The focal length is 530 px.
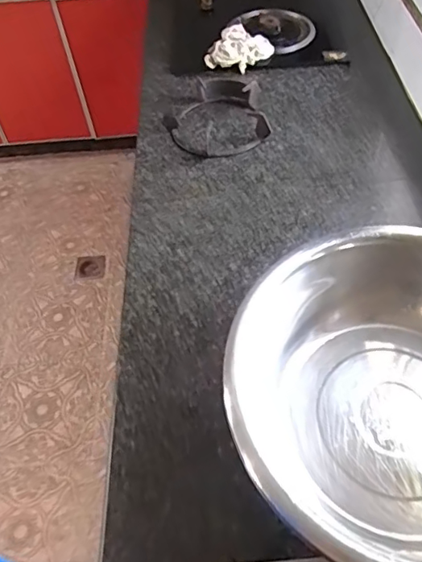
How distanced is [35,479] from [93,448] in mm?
151

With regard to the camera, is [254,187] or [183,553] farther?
[254,187]

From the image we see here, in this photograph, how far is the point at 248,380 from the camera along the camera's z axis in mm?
617

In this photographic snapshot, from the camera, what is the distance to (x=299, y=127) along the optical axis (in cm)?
103.3

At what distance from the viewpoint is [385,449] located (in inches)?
26.01

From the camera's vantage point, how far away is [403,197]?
0.891 m

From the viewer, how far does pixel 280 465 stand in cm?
59.8

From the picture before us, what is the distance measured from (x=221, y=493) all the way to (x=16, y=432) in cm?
99.2

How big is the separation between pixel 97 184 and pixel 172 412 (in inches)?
56.77

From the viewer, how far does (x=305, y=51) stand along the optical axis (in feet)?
3.829

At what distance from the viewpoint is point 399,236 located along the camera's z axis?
2.200ft

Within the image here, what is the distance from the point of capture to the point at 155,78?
114.6 cm

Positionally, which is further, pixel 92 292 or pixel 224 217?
pixel 92 292

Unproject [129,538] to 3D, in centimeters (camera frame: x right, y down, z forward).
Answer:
(-8.9, 28.1, 62.9)

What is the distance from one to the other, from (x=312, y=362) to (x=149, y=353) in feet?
0.744

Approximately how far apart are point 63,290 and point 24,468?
0.527 m

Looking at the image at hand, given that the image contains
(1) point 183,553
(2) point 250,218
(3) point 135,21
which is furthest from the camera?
(3) point 135,21

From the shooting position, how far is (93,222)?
6.328 ft

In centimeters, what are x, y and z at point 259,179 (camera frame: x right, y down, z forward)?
(9.0, -18.7, 95.2)

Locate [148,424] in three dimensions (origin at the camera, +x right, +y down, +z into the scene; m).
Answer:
(-0.078, 0.180, 0.706)

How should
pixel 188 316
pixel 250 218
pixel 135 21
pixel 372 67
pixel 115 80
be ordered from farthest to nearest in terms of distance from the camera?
pixel 115 80
pixel 135 21
pixel 372 67
pixel 250 218
pixel 188 316

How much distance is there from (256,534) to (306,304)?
0.877ft

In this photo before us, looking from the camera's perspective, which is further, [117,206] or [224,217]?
[117,206]
